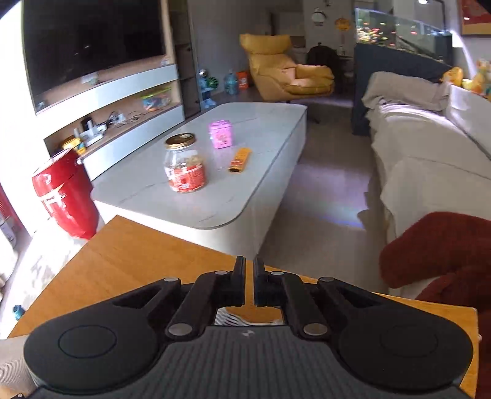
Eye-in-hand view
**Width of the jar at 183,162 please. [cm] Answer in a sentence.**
The breadth of the jar at 183,162 is about 10.5 centimeters.

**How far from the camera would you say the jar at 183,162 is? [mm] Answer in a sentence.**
From the lens, the jar at 183,162 is about 580 millimeters away.

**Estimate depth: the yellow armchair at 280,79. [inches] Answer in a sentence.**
From the lens, the yellow armchair at 280,79 is about 70.4 inches away.

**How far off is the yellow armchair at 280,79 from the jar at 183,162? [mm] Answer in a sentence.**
The 3D distance between the jar at 183,162 and the yellow armchair at 280,79 comes to 1641 millimeters.

